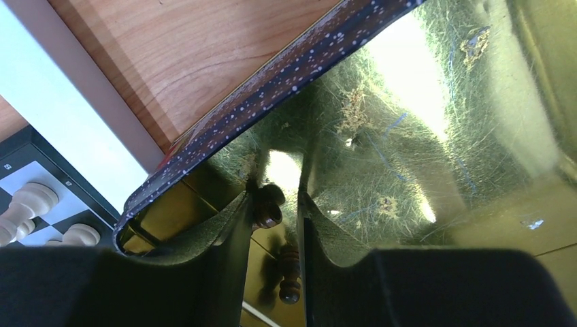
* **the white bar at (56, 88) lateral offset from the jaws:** Left by 8.1 cm.
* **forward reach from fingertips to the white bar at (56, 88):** 1.0 cm.
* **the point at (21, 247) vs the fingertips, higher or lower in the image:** Lower.
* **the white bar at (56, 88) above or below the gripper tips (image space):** Above.
